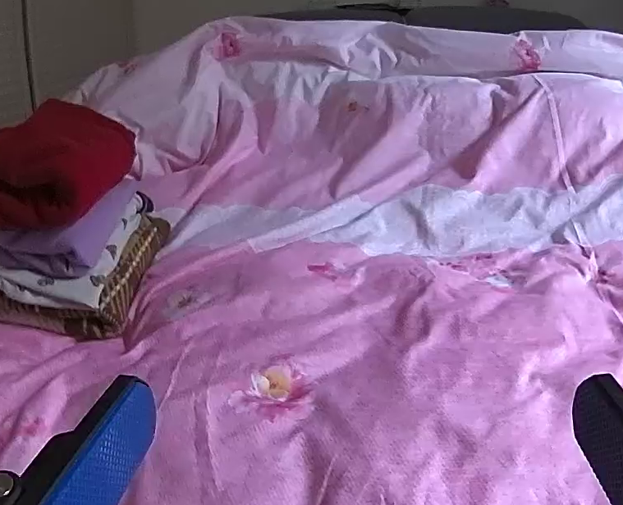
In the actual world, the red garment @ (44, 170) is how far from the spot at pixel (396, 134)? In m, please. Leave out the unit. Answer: 0.546
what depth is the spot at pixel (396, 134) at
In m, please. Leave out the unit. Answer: 0.801
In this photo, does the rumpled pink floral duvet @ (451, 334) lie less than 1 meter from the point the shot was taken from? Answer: Yes.
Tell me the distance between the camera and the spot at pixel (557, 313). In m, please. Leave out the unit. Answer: 0.482
